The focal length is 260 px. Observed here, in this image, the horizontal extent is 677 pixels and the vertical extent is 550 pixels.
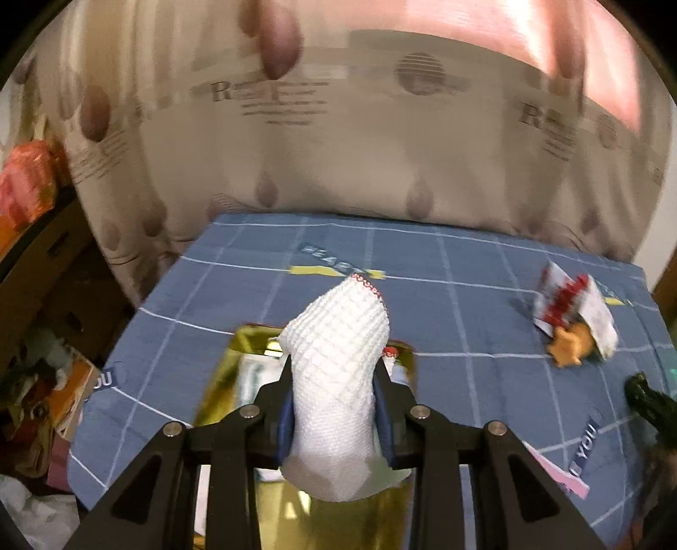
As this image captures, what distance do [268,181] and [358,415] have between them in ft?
1.508

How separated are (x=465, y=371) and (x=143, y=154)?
0.651m

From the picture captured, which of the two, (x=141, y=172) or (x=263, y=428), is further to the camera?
(x=141, y=172)

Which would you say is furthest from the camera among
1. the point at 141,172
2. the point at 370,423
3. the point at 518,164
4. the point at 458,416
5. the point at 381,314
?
the point at 141,172

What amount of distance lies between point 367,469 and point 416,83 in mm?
457

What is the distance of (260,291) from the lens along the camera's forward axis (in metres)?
0.356

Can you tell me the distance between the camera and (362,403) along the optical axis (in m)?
0.093

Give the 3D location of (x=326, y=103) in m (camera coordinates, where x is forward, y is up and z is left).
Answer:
(0.316, 0.283, 0.011)

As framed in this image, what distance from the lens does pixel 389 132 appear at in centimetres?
35.0

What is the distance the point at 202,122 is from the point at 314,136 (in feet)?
0.745

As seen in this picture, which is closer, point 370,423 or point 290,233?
point 370,423

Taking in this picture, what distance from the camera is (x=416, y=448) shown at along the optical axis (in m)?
0.063

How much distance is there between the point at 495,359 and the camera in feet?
0.849

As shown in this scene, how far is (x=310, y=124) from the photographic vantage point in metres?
0.344

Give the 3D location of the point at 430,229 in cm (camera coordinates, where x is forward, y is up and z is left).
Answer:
(45.4, 11.8, -18.0)

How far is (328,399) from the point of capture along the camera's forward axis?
0.092 meters

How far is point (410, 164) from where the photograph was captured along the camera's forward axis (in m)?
0.385
